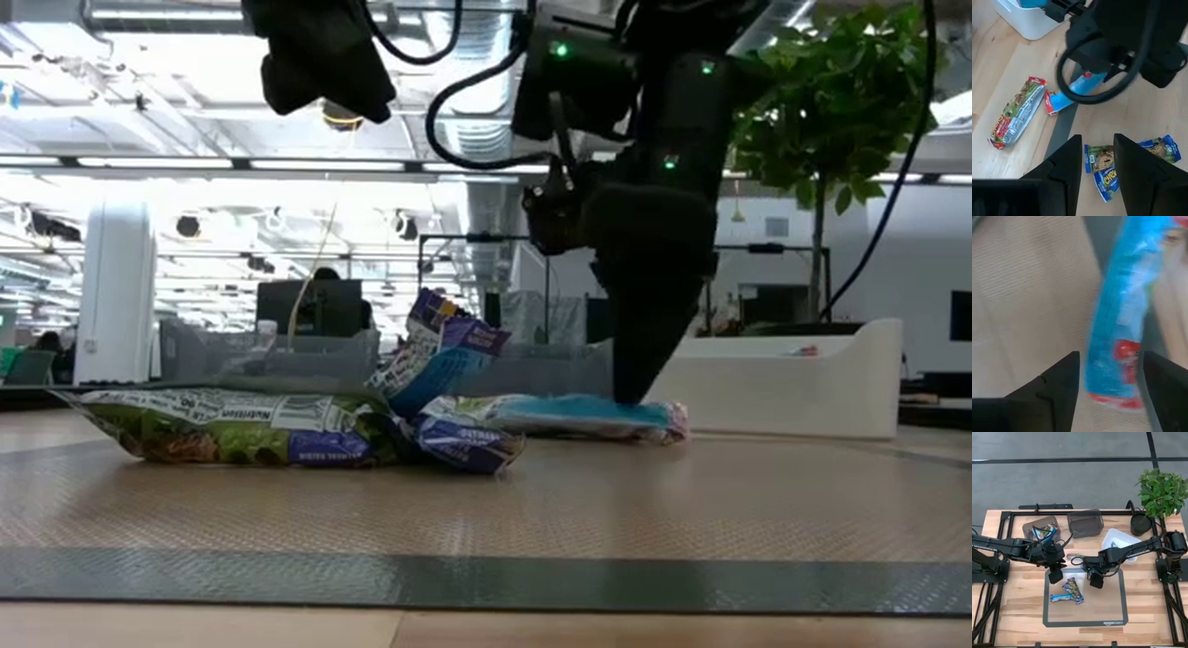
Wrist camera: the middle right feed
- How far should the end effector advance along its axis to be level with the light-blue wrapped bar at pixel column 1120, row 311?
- 7 millimetres
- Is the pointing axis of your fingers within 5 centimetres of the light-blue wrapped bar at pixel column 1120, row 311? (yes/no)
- yes
